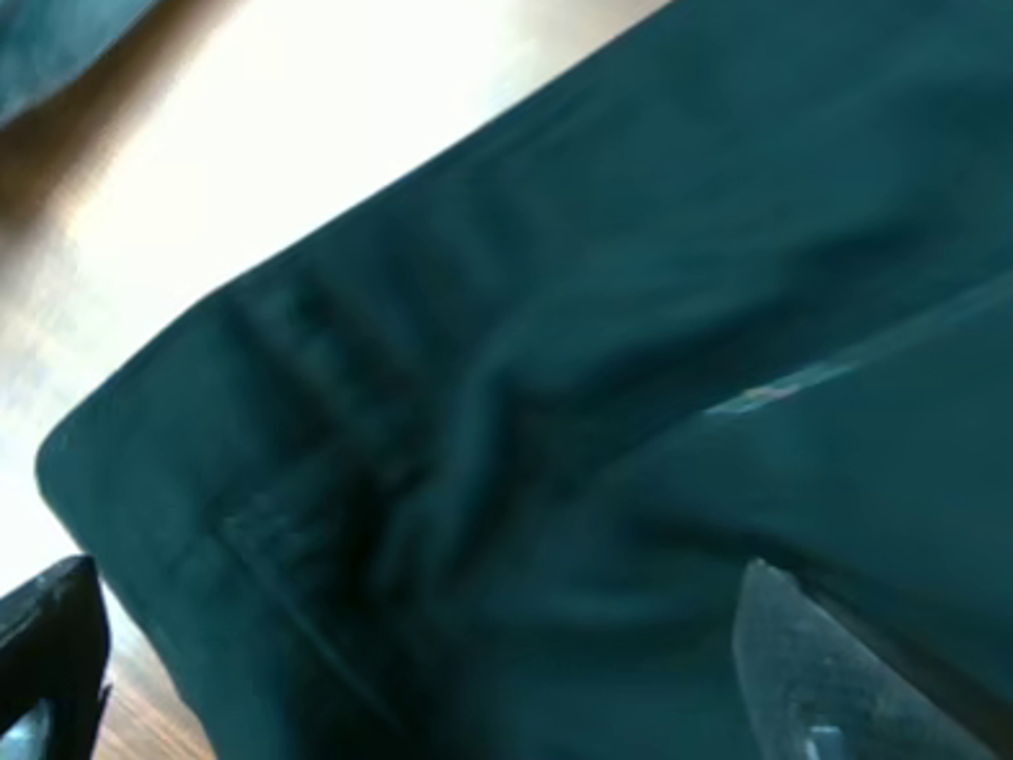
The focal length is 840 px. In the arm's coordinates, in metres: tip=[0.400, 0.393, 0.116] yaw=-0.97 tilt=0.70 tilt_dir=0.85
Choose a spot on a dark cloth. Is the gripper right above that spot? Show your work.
Dark cloth: pixel (805, 307)
Where the gripper would land: (535, 548)
Offset right in the image ≈ 0.066 m
Offset up in the image ≈ 0.057 m
Image right, in the arm's axes = (cos(yaw), sin(yaw)) = (cos(-0.97), sin(-0.97)) = (0.565, -0.825)
Image up, in the arm's axes = (-sin(yaw), cos(yaw)) = (0.825, 0.565)
Move = offset right * image right + offset up * image up = 0.066 * (0.565, -0.825) + 0.057 * (0.825, 0.565) = (0.084, -0.022) m
Goal = tip + move = (0.400, 0.393) + (0.084, -0.022) = (0.484, 0.371) m
Length of the move = sqrt(0.084^2 + (-0.022)^2) = 0.087 m
Lined up (within 0.02 m)? 0.087 >= 0.02, so no
